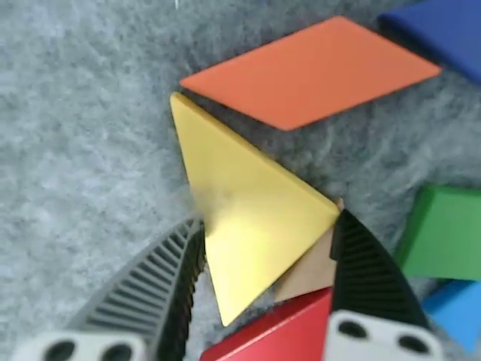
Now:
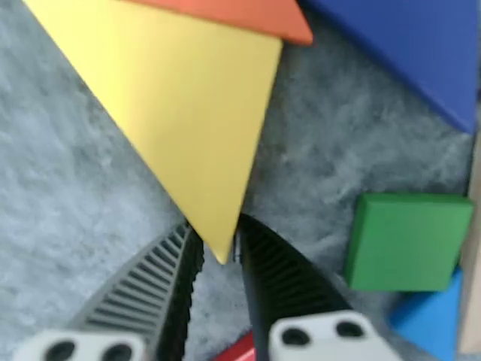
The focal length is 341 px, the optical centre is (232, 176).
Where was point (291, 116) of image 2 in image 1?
[378, 106]
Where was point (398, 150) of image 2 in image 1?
[466, 146]
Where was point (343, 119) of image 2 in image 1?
[425, 113]
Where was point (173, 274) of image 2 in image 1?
on the gripper
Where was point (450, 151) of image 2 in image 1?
out of view
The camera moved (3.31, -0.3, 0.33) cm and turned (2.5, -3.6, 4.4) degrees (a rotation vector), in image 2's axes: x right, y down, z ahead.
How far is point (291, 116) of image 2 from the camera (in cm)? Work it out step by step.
Match in image 1: (378, 106)
Lens distortion: small
Without the rotation = (378, 106) rotated by (-2.5, 3.6, -4.4) degrees = (397, 108)
Parallax in x = 397 - 291 = 106 px
Pixels from centre = 397 - 232 = 165 px
Depth = (focal length · move right - pixels from centre · move ahead) / parallax = (341 · 3.31 - 165 · 0.33) / 106 = (1128.71 - 54.45) / 106 = 1074.26 / 106 = 10.1 cm
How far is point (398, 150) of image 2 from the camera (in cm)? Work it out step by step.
Match in image 1: (466, 146)
Lens distortion: small
Without the rotation = (466, 146) rotated by (-2.5, 3.6, -4.4) degrees = (495, 140)
Parallax in x = 495 - 398 = 97 px
Pixels from centre = 495 - 232 = 263 px
Depth = (focal length · move right - pixels from centre · move ahead) / parallax = (341 · 3.31 - 263 · 0.33) / 97 = (1128.71 - 86.79) / 97 = 1041.92 / 97 = 10.7 cm
